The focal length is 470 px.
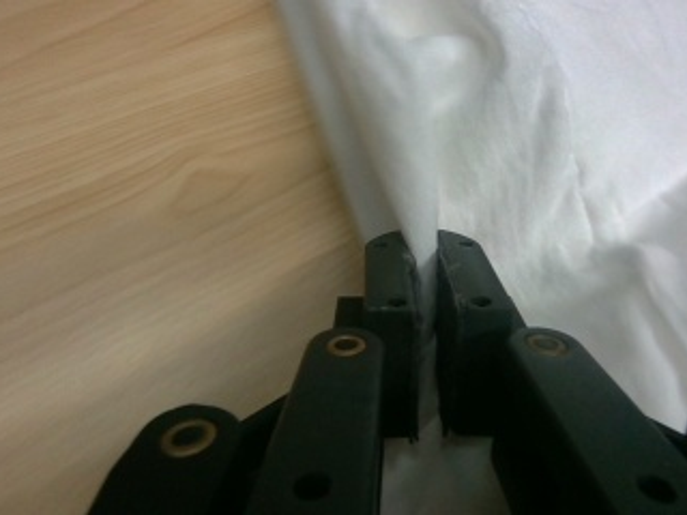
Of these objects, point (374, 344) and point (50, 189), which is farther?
point (50, 189)

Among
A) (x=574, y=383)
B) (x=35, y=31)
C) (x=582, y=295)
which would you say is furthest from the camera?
(x=35, y=31)

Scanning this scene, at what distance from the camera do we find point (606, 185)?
12.5 cm

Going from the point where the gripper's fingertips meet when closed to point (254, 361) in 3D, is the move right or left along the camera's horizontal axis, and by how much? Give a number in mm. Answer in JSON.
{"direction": "left", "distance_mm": 37}

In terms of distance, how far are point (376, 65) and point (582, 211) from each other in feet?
0.218

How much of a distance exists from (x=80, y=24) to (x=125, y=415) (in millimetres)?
111

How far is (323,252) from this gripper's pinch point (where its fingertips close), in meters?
0.025

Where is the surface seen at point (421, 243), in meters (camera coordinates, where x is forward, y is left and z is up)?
(0.099, -0.017, 0.003)

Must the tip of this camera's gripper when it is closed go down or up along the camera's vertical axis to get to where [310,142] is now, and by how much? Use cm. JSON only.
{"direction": "up", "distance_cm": 3.8}

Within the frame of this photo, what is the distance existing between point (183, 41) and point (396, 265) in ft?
0.326

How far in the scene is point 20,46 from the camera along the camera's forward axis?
0.134m

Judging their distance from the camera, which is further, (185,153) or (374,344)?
(185,153)

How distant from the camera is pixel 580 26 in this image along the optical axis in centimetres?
15.4

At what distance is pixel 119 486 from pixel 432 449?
5.2 cm

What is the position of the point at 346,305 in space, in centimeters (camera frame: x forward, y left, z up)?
(8.8, -0.1, -0.9)

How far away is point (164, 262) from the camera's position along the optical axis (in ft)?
0.372

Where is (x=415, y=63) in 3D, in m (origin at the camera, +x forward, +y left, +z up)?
(0.126, -0.020, 0.053)

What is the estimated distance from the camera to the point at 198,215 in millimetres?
119

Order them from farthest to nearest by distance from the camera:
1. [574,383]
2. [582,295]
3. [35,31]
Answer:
1. [35,31]
2. [582,295]
3. [574,383]

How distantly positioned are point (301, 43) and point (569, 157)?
0.082 metres

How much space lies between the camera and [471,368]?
78 millimetres

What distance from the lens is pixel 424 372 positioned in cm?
9.0

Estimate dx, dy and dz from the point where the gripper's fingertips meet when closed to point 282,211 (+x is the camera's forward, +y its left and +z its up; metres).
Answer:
(0.008, 0.033, 0.019)

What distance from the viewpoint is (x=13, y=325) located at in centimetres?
10.6

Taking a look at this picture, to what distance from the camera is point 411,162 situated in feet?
0.358

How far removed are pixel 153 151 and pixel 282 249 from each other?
0.044 metres

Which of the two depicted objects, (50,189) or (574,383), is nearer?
(574,383)
